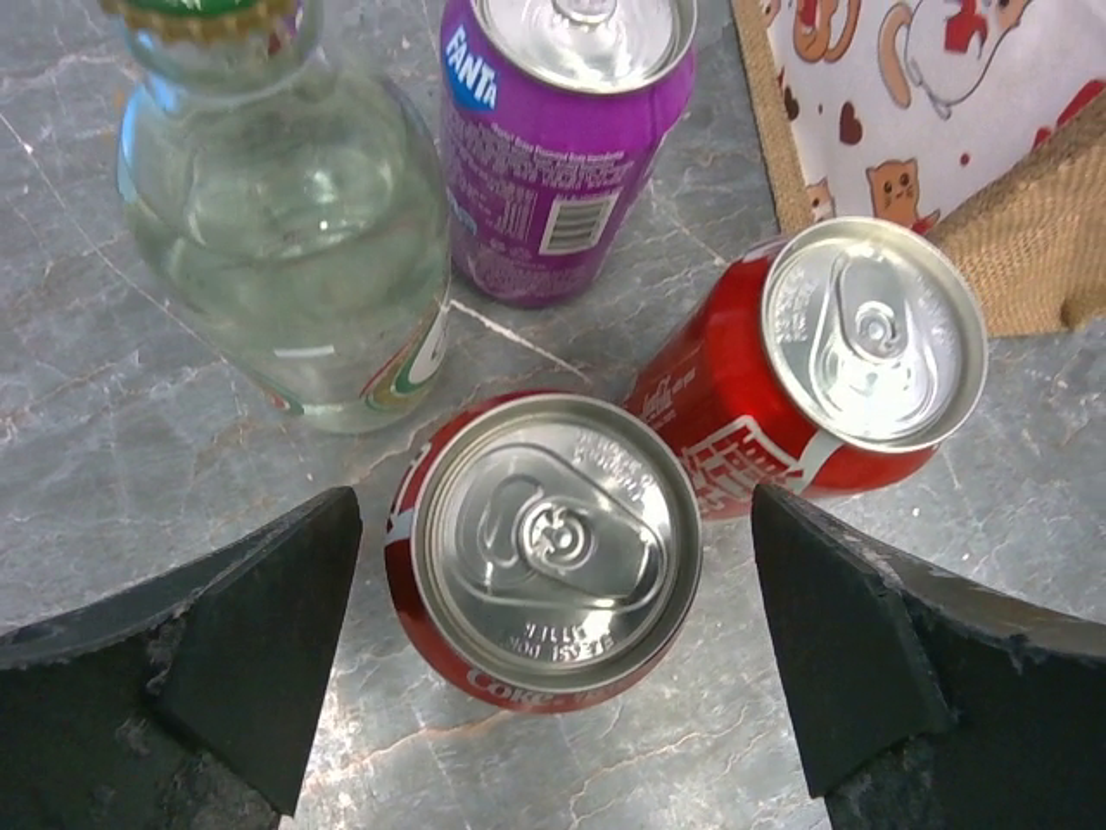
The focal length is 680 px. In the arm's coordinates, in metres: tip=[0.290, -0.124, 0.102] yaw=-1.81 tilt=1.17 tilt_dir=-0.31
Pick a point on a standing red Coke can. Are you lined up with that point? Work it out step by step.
Standing red Coke can: pixel (553, 554)
Going straight down, the gripper lands at: (552, 500)
Error right in the picture ≈ -0.003 m
Error up in the picture ≈ -0.014 m
Picture right, in the arm's axes = (cos(yaw), sin(yaw)) = (cos(-1.81), sin(-1.81)) = (-0.237, -0.972)
Picture up, in the arm's axes = (-sin(yaw), cos(yaw)) = (0.972, -0.237)
Move = error right × picture right + error up × picture up = -0.003 × (-0.237, -0.972) + (-0.014) × (0.972, -0.237) = (-0.013, 0.006) m
New position = tip + move = (0.290, -0.124) + (-0.013, 0.006) = (0.277, -0.118) m
Distance to move = √((-0.013)² + 0.006²) = 0.014 m
Lined up (within 0.02 m)? 0.014 < 0.02, so yes
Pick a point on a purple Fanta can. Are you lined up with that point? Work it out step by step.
Purple Fanta can: pixel (562, 139)
Going straight down, the gripper lands at: (552, 500)
Error right in the picture ≈ 0.001 m
Error up in the picture ≈ 0.081 m
Picture right, in the arm's axes = (cos(yaw), sin(yaw)) = (cos(-1.81), sin(-1.81)) = (-0.237, -0.972)
Picture up, in the arm's axes = (-sin(yaw), cos(yaw)) = (0.972, -0.237)
Move = error right × picture right + error up × picture up = 0.001 × (-0.237, -0.972) + 0.081 × (0.972, -0.237) = (0.078, -0.020) m
New position = tip + move = (0.290, -0.124) + (0.078, -0.020) = (0.368, -0.144) m
Distance to move = √(0.078² + (-0.020)²) = 0.081 m
Lined up (within 0.02 m)? 0.081 ≥ 0.02, so no
